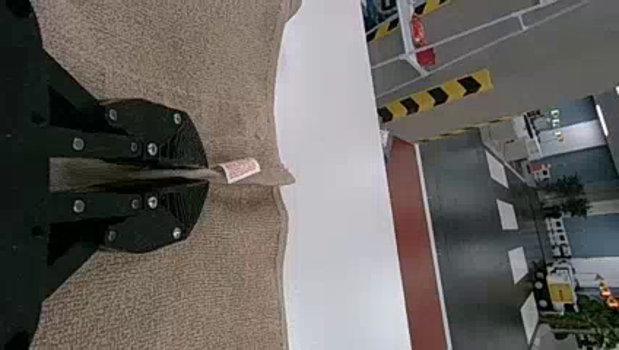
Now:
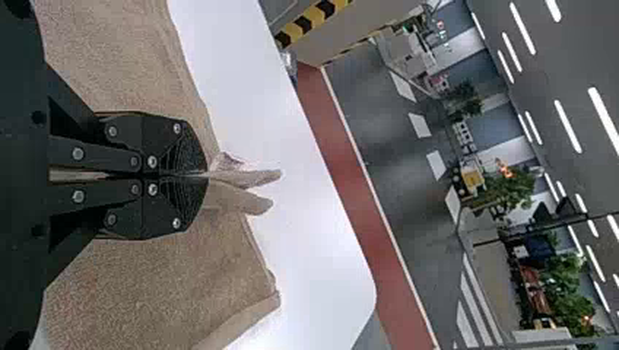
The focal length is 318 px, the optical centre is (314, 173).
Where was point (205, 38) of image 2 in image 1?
[318, 274]
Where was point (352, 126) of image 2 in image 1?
[433, 209]
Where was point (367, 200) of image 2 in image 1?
[431, 297]
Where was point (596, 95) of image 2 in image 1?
out of view
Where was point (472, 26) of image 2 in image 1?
[594, 119]
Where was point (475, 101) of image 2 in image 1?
[580, 200]
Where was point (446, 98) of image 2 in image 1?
[543, 189]
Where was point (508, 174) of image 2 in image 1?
[613, 302]
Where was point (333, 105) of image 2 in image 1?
[418, 184]
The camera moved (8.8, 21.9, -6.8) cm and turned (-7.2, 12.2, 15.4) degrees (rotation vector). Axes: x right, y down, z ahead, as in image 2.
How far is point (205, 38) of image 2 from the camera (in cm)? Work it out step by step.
In image 1: (318, 274)
Lens distortion: small
With the camera's turn undone = (318, 274) rotated by (7.2, -12.2, -15.4) degrees = (272, 237)
Parallax in y = 237 − 38 = 199 px
Pixels from centre = 237 − 173 = 64 px
Depth = (focal length × move down − pixels from centre × move ahead) / parallax = (318 × 21.9 − 64 × (-6.8)) / 199 = (6964.2 − (-435.2)) / 199 = 7399.4 / 199 = 37.2 cm
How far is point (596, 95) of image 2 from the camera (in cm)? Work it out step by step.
In image 1: out of view, so can't triangulate
Estimated depth ≈ 474.4 cm
